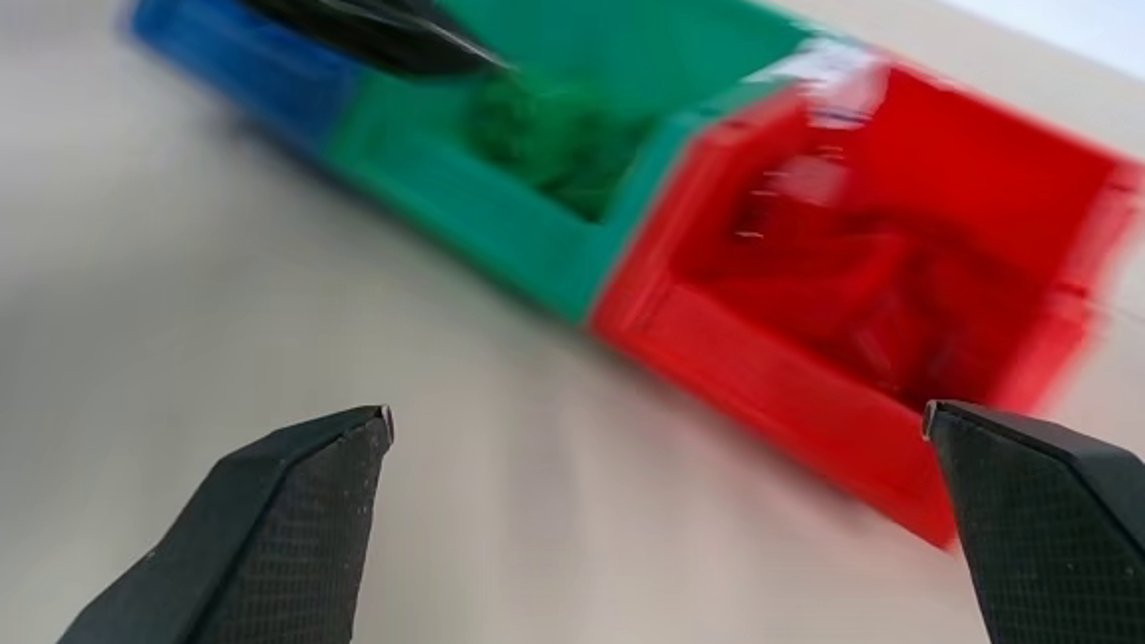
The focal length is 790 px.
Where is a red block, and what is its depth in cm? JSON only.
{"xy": [935, 265], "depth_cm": 30.5}
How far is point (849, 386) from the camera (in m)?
0.238
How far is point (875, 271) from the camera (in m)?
0.239
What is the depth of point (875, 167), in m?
0.329
